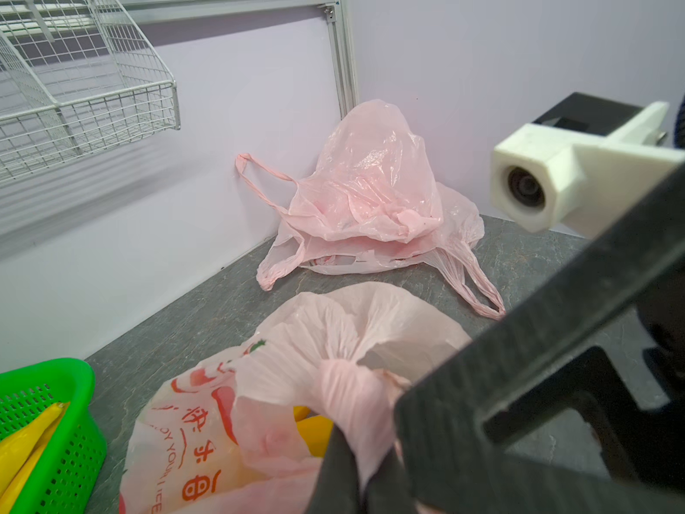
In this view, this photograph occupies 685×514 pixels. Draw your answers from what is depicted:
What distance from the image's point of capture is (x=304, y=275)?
52.1 centimetres

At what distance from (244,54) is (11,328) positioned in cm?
53.1

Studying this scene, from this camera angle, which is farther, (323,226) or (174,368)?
(323,226)

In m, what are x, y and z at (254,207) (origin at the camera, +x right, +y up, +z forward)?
(-0.188, 0.100, 0.633)

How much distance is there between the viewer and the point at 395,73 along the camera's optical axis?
0.639m

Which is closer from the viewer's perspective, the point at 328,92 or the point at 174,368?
the point at 174,368

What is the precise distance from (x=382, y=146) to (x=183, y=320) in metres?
0.470

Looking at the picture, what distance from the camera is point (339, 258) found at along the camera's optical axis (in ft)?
1.660

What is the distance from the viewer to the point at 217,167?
557 millimetres

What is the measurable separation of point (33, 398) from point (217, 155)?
1.326ft

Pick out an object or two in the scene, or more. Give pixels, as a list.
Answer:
- printed plastic bag [201, 426]
- banana [312, 433]

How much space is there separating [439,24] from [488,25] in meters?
0.092

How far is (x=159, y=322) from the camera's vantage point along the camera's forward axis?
0.490m

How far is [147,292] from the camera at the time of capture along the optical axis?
1.707ft

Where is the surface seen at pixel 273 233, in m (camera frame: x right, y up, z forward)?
(-0.160, 0.052, 0.687)

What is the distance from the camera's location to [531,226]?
0.101 m

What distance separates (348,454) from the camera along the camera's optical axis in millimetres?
71
